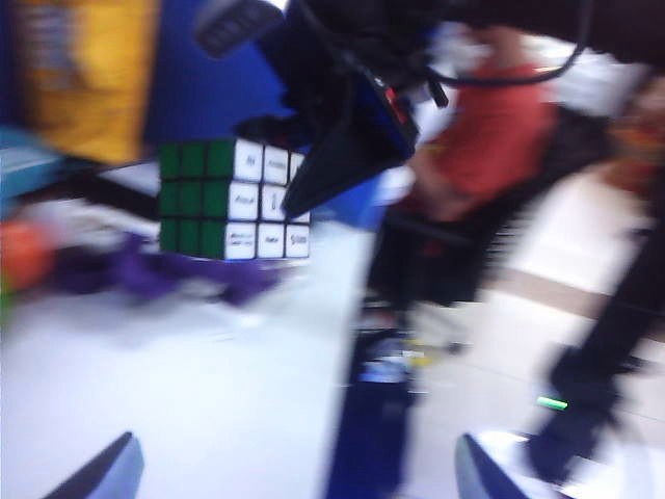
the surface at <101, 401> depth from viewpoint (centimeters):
46
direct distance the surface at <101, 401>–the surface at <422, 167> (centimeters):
101
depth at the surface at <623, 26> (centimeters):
31
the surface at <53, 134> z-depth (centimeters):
72
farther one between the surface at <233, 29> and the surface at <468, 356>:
surface at <468, 356>
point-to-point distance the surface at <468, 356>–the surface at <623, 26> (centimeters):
178
